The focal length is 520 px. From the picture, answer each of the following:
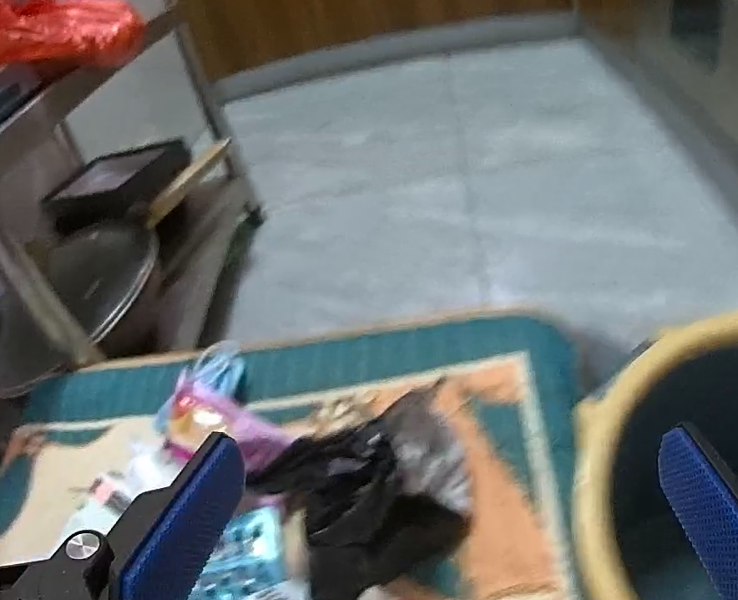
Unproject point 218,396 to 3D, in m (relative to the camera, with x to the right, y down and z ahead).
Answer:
(-0.100, 0.062, 0.325)

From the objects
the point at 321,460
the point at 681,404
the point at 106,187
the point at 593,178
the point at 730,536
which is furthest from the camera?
the point at 593,178

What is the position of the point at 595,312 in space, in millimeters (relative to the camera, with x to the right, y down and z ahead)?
(304, 17, 647)

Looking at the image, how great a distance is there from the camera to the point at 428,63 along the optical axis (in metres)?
1.45

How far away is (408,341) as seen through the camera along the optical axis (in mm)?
381

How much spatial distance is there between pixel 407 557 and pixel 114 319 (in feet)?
1.42

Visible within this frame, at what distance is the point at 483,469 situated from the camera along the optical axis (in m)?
0.29

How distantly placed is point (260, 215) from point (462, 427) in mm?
782

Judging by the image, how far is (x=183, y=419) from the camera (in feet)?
1.01

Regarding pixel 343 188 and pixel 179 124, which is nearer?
pixel 343 188

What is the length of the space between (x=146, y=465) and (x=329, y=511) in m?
0.17

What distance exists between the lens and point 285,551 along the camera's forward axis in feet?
0.95

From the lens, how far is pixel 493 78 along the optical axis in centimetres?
127.5

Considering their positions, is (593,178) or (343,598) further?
(593,178)

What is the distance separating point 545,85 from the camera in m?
1.18

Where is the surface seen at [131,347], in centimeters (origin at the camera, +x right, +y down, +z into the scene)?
(-29.3, 5.7, 58.3)

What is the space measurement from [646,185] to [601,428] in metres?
0.71

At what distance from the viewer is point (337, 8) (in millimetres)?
1398

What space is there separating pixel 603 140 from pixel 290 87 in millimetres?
1054

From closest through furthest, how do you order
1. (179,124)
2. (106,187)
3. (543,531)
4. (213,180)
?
(543,531)
(106,187)
(213,180)
(179,124)

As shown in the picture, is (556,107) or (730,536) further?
(556,107)

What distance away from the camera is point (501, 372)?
33.5cm

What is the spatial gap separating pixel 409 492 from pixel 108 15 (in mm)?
630
